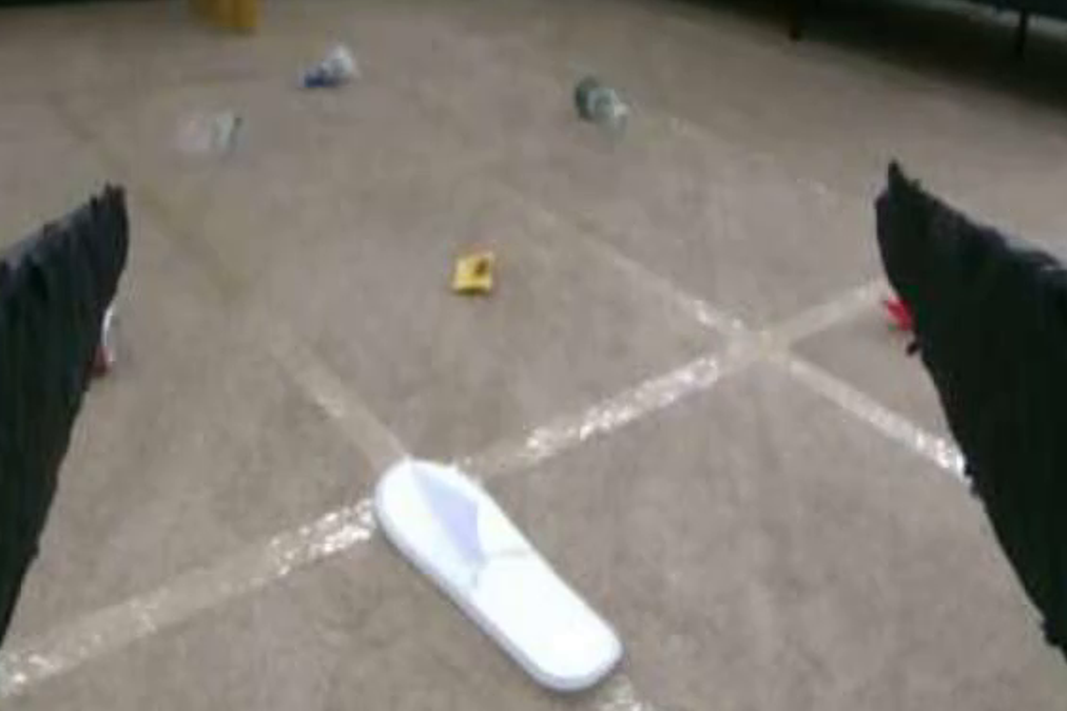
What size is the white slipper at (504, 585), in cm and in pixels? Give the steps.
True span ≈ 27.5 cm
Edges: (387, 468), (601, 682)
Span in pixels = √((601 − 387)² + (682 − 468)²) = 303 px
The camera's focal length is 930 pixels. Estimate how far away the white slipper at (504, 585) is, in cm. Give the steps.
Distance from the camera = focal length × true span ÷ span in pixels = 930 × 27.5 ÷ 303 = 84.4 cm
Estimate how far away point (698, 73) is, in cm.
245.8
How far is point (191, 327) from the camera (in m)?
1.146
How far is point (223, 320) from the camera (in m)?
1.171
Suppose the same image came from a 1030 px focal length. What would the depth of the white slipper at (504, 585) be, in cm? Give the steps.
Distance from the camera = focal length × true span ÷ span in pixels = 1030 × 27.5 ÷ 303 = 93.5 cm
